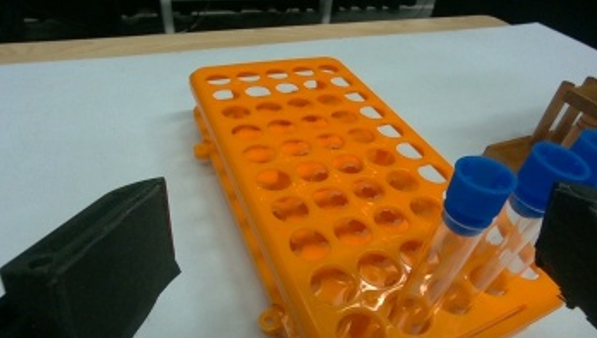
Compute the depth of the orange tube rack at (299, 170) in camera coordinates. (in inches) Tell me briefly.
=> About 8.2 inches.
Please report the distance between the lens and the wooden stand at (589, 108). (in inches) Tell me briefly.
=> Roughly 8.8 inches from the viewpoint.
Along the camera's viewing axis, how much farther is point (287, 57) than point (398, 124), in inches? Tell me briefly.
=> Approximately 6.8 inches.
Does point (508, 177) or point (186, 306) sit farther from the camera? Tell me briefly.
=> Point (186, 306) sits farther back.
